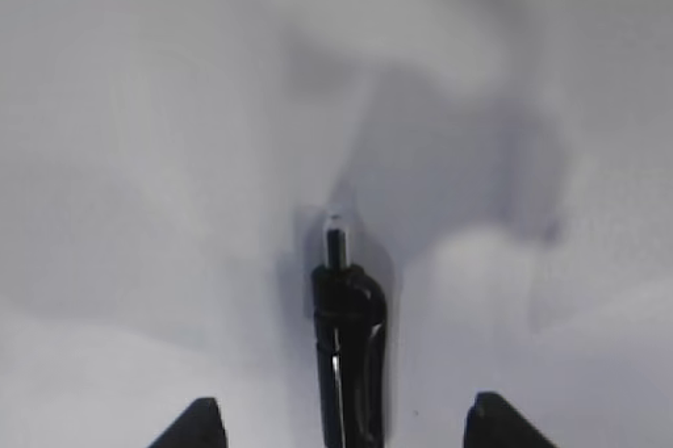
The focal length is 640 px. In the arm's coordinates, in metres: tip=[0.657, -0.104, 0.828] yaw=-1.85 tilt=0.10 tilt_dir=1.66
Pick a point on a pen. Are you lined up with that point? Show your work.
Pen: at (352, 423)
Spot straight below the gripper: (346, 354)
Offset right in the picture ≈ 0.001 m
Offset up in the picture ≈ -0.017 m
Picture right, in the arm's axes = (cos(yaw), sin(yaw)) = (cos(-1.85), sin(-1.85)) = (-0.276, -0.961)
Picture up, in the arm's axes = (-sin(yaw), cos(yaw)) = (0.961, -0.276)
Move = offset right × picture right + offset up × picture up = 0.001 × (-0.276, -0.961) + (-0.017) × (0.961, -0.276) = (-0.017, 0.004) m
Target = tip + move = (0.657, -0.104) + (-0.017, 0.004) = (0.640, -0.100) m
Length of the move = √((-0.017)² + 0.004²) = 0.017 m
Lined up (within 0.02 m)? 0.017 < 0.02, so yes
